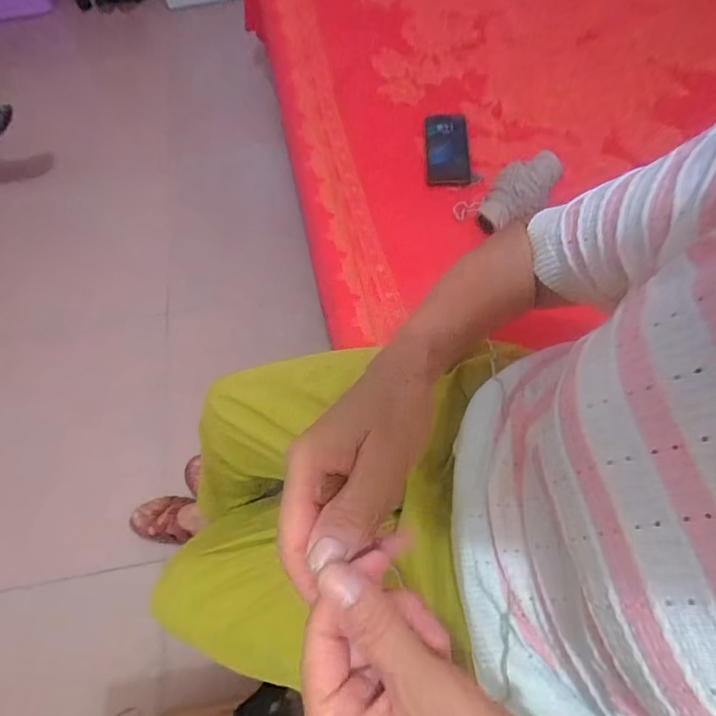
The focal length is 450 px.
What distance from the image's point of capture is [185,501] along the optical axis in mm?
923

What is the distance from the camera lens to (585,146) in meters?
0.82

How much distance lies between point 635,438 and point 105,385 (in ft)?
4.10

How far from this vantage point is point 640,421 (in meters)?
0.23

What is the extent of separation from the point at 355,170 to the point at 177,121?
998 millimetres

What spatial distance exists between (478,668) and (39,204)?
6.001 feet

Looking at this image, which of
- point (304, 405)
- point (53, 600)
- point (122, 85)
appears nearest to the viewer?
point (304, 405)

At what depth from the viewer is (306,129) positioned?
0.84 meters

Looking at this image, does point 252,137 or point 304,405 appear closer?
point 304,405

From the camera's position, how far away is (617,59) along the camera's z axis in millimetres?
894

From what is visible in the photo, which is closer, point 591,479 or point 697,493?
point 697,493

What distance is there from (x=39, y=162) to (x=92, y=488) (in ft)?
3.61

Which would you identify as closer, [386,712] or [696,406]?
[386,712]

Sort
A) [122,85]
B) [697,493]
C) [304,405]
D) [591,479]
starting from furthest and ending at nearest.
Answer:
[122,85] → [304,405] → [591,479] → [697,493]

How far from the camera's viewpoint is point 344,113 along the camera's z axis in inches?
33.69

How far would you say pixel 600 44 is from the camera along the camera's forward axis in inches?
37.47

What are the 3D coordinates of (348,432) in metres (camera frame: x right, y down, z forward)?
(-0.005, 0.036, 0.216)

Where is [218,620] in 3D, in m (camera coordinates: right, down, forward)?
(-0.136, 0.256, 0.435)

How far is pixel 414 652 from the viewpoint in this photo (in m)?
0.17

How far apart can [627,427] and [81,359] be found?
1293mm

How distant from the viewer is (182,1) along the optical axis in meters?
1.82

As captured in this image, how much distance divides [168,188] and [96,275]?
437 mm

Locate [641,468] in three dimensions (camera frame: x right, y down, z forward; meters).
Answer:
(0.144, 0.056, 0.227)
